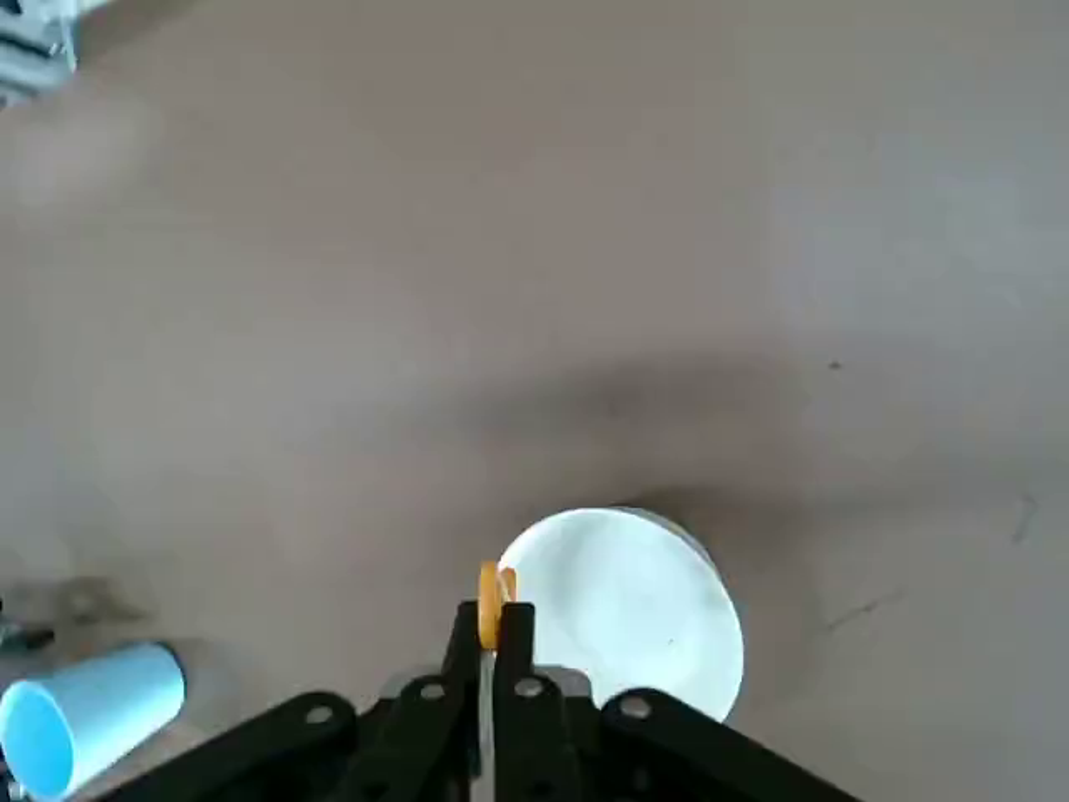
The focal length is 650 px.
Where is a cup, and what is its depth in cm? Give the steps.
Pixel: (69, 722)
Edges: (77, 664), (109, 766)
Span in pixels = sqrt((109 - 77)^2 + (766 - 664)^2) = 107 px
Actual span: about 6.7 cm
Distance = focal length * actual span / span in pixels = 650 * 6.7 / 107 = 40.7 cm
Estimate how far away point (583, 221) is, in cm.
31.9
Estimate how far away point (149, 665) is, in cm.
44.4
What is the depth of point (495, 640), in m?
0.130
